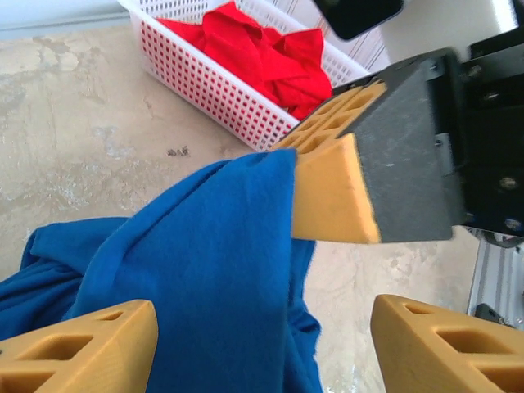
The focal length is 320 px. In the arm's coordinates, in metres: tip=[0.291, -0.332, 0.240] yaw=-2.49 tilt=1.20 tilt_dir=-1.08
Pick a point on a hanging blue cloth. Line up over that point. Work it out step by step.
Hanging blue cloth: pixel (205, 270)
Going straight down, the gripper lands at: (256, 315)
Gap right in the image ≈ -0.017 m
Gap up in the image ≈ 0.012 m
Image right, in the arm's axes = (cos(yaw), sin(yaw)) = (cos(-2.49), sin(-2.49)) = (-0.795, -0.606)
Image up, in the arm's axes = (-sin(yaw), cos(yaw)) = (0.606, -0.795)
Move = gap right · image right + gap up · image up = -0.017 · (-0.795, -0.606) + 0.012 · (0.606, -0.795) = (0.021, 0.001) m
New position = tip + move = (0.291, -0.332) + (0.021, 0.001) = (0.312, -0.331) m
Length of the move = √(0.021² + 0.001²) = 0.021 m
Lined up before the move (within 0.02 m)? 0.021 ≥ 0.02, so no
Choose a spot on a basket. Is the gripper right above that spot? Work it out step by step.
Basket: pixel (213, 82)
Going straight down, the gripper lands at: (256, 315)
Gap right in the image ≈ -0.013 m
Gap up in the image ≈ 0.339 m
Image right, in the arm's axes = (cos(yaw), sin(yaw)) = (cos(-2.49), sin(-2.49)) = (-0.795, -0.606)
Image up, in the arm's axes = (-sin(yaw), cos(yaw)) = (0.606, -0.795)
Move = gap right · image right + gap up · image up = -0.013 · (-0.795, -0.606) + 0.339 · (0.606, -0.795) = (0.216, -0.262) m
New position = tip + move = (0.291, -0.332) + (0.216, -0.262) = (0.507, -0.594) m
Length of the move = √(0.216² + (-0.262)²) = 0.340 m
Lined up (within 0.02 m)? 0.340 ≥ 0.02, so no
